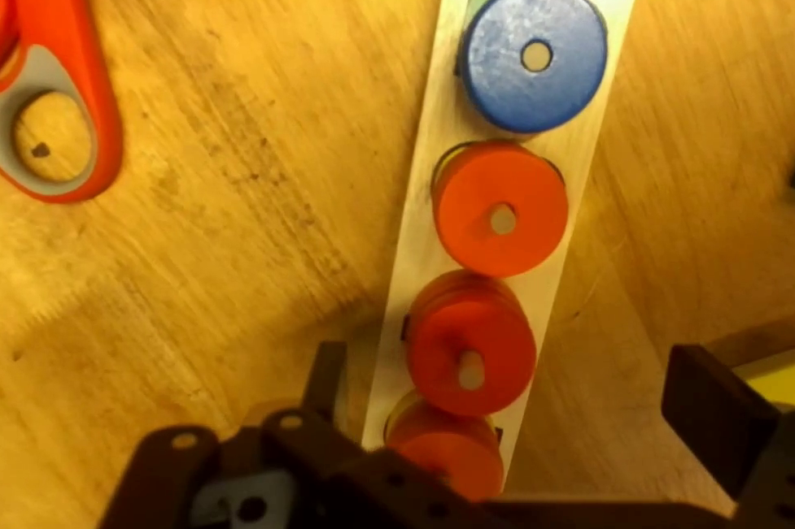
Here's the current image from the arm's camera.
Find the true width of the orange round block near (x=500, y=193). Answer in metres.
0.04
